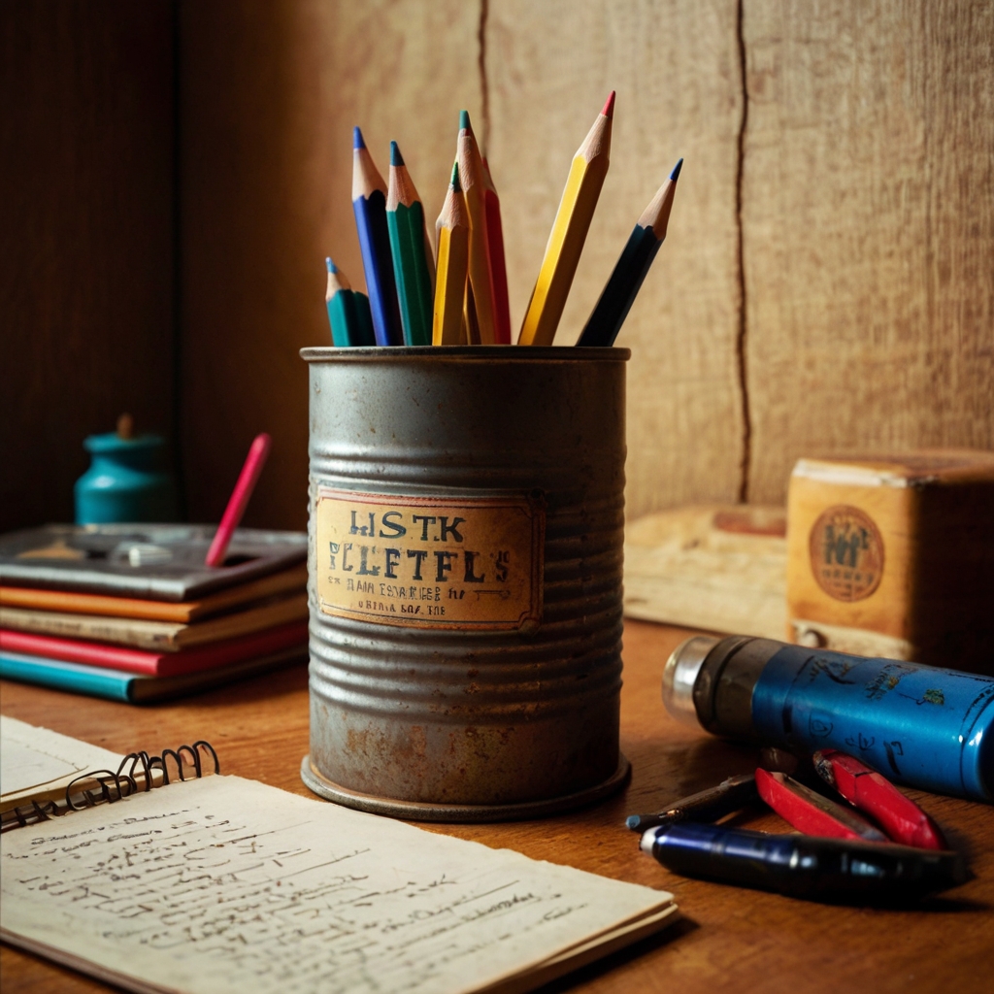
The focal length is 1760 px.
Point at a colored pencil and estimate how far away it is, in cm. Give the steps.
Pixel: (570, 232)
Edges: (534, 343), (613, 92)
Span in the image = √((613 - 534)² + (343 - 92)²) = 263 px
Real span ≈ 6.4 cm
Depth = focal length · real span / span in the image = 1760 · 6.4 / 263 = 42.8 cm
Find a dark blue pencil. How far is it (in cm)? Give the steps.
Pixel: (374, 244)
Edges: (358, 128), (389, 343)
Span in the image = √((389 - 358)² + (343 - 128)²) = 217 px
Real span ≈ 5.4 cm
Depth = focal length · real span / span in the image = 1760 · 5.4 / 217 = 43.8 cm
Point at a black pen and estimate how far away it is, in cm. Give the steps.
Pixel: (802, 864)
Edges: (641, 845), (963, 878)
Span in the image = √((963 - 641)² + (878 - 845)²) = 324 px
Real span ≈ 6.9 cm
Depth = focal length · real span / span in the image = 1760 · 6.9 / 324 = 37.5 cm
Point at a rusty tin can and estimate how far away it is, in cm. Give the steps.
Pixel: (467, 580)
Edges: (463, 819), (467, 349)
Span in the image = √((467 - 463)² + (819 - 349)²) = 470 px
Real span ≈ 11.3 cm
Depth = focal length · real span / span in the image = 1760 · 11.3 / 470 = 42.3 cm
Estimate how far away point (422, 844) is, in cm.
39.7
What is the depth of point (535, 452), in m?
0.42
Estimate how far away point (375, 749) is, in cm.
42.9
